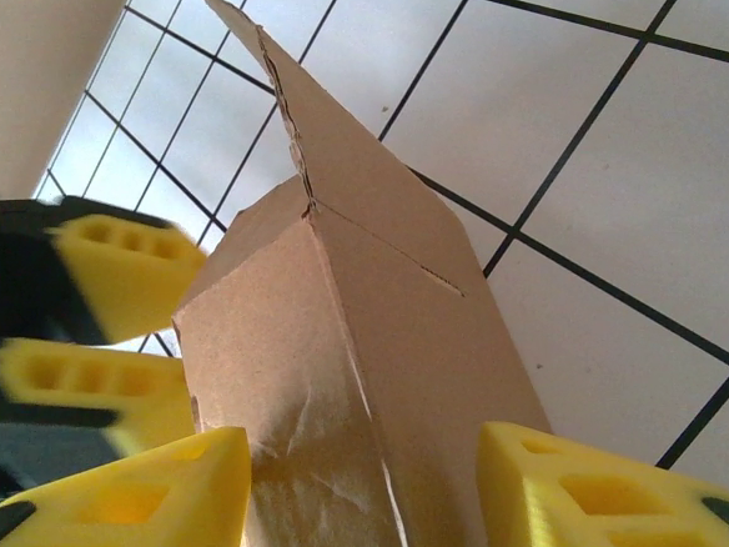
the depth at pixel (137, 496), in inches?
2.8 in
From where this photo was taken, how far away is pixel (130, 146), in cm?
44.9 cm
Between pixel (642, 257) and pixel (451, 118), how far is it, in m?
0.118 m
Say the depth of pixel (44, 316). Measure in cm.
18.2 cm
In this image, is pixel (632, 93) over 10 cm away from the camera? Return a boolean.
true
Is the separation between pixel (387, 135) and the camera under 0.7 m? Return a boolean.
true
